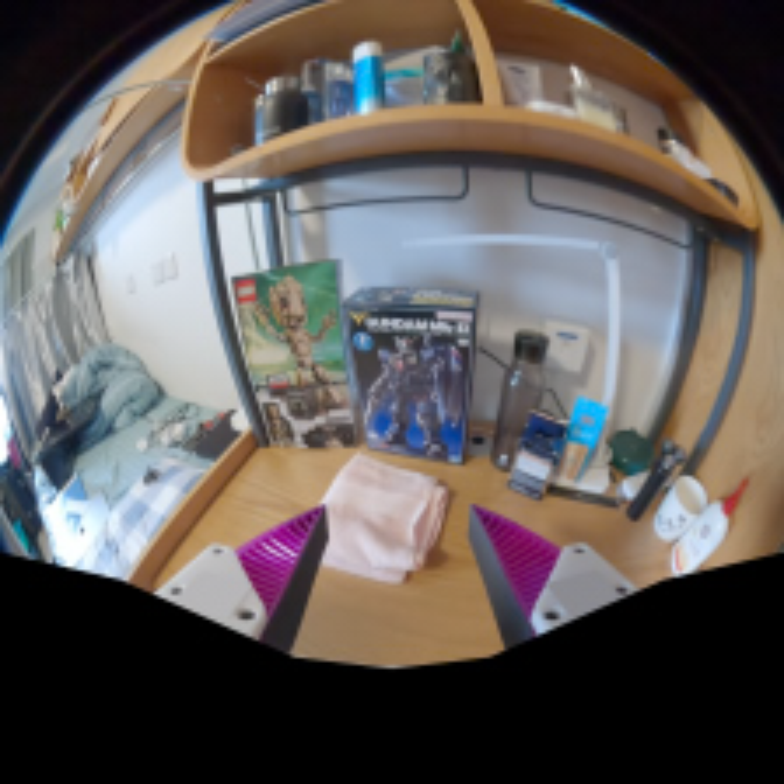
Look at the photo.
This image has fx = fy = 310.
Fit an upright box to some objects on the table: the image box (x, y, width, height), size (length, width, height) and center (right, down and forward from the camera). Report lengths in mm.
- pink folded cloth: [322, 455, 126, 129]; [192, 179, 56]; [-20, 193, 443] mm

